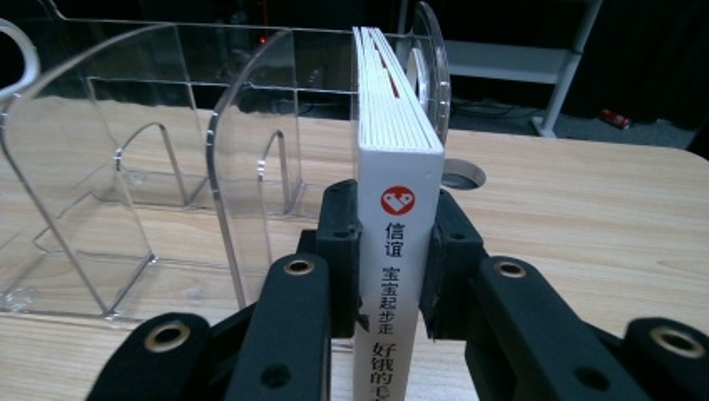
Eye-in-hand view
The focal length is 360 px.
Question: Which sits further from the lens, pixel (x=455, y=271) or pixel (x=398, y=383)?
Answer: Pixel (x=398, y=383)

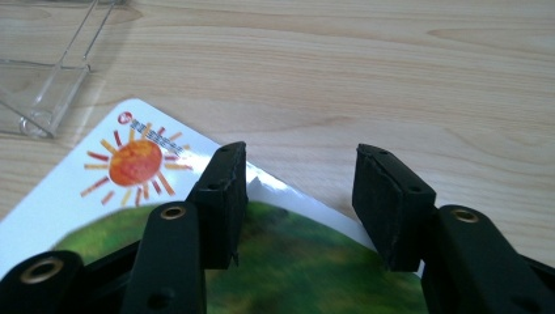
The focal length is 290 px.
Question: Which sits further from the lens, pixel (x=32, y=29) or pixel (x=56, y=238)?
Answer: Pixel (x=32, y=29)

